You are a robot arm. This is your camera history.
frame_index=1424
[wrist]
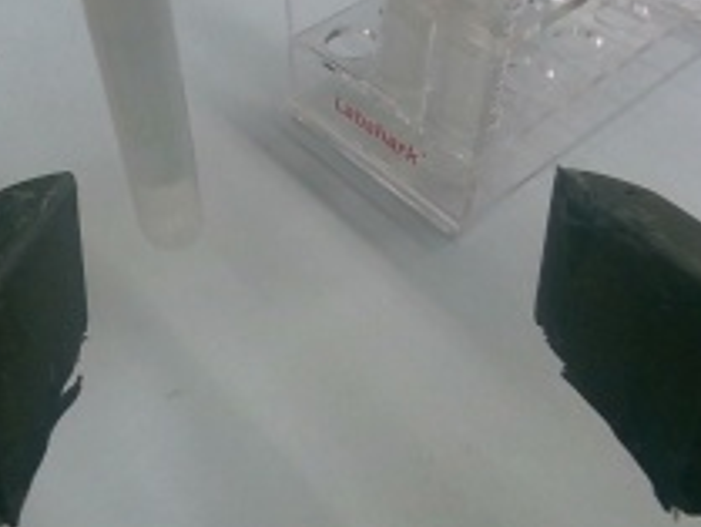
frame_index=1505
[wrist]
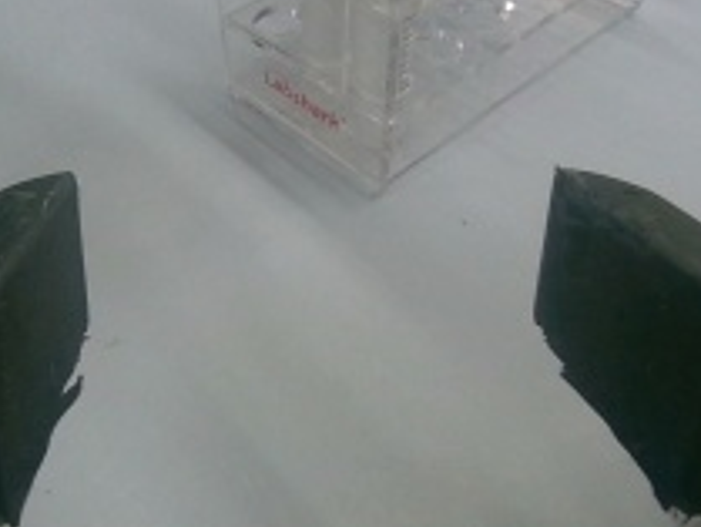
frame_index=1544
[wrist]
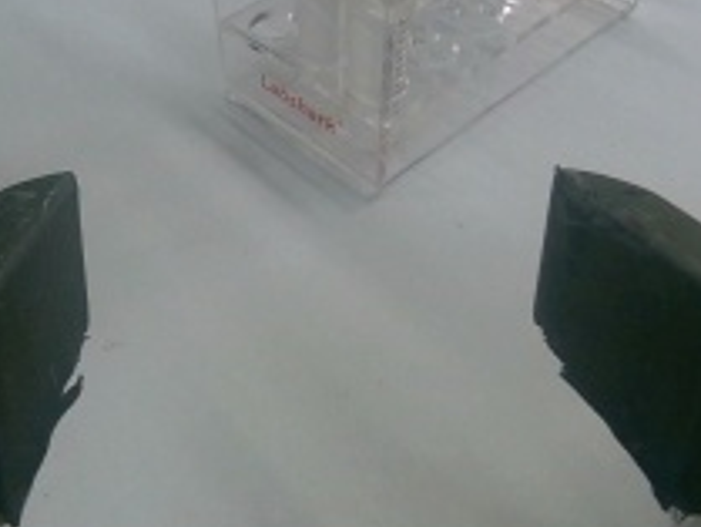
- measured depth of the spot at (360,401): 20 centimeters
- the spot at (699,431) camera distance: 8 centimeters
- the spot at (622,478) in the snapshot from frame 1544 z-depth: 19 centimeters
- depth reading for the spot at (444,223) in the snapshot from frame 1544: 24 centimeters
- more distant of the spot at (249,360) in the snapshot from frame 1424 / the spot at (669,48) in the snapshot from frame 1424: the spot at (669,48) in the snapshot from frame 1424
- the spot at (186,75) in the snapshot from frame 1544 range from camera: 28 centimeters
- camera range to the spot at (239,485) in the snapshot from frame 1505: 18 centimeters
